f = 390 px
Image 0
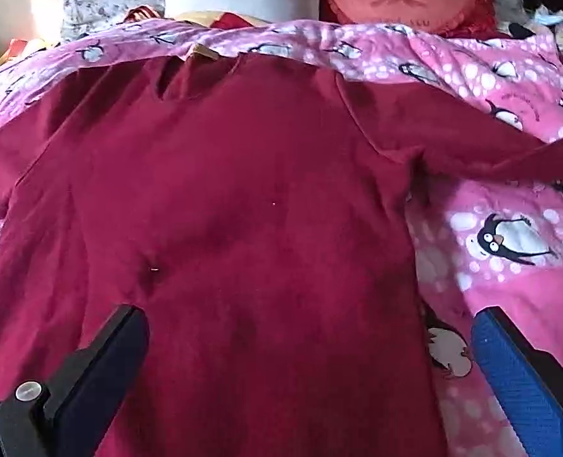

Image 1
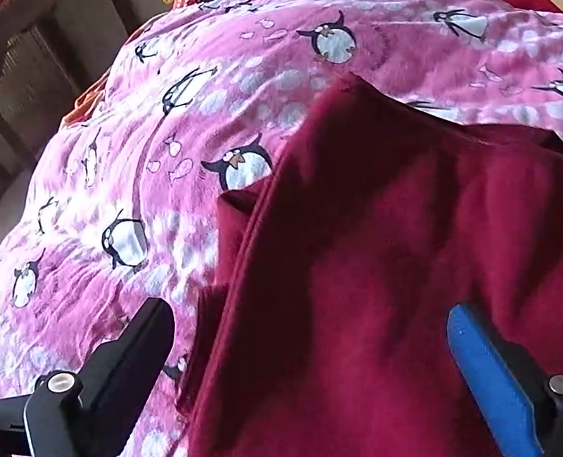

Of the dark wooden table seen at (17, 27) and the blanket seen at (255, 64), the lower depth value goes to the blanket.
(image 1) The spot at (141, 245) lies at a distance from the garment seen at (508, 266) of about 235 mm.
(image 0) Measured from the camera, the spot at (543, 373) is 71 mm away.
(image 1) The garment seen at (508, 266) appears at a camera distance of 151 mm.
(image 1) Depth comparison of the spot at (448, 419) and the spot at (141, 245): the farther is the spot at (141, 245).
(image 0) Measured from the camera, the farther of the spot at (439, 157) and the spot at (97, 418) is the spot at (439, 157).
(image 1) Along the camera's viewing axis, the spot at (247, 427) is 159 mm out.
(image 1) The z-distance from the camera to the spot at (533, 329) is 132 mm.
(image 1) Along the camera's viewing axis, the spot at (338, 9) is 288 mm out.
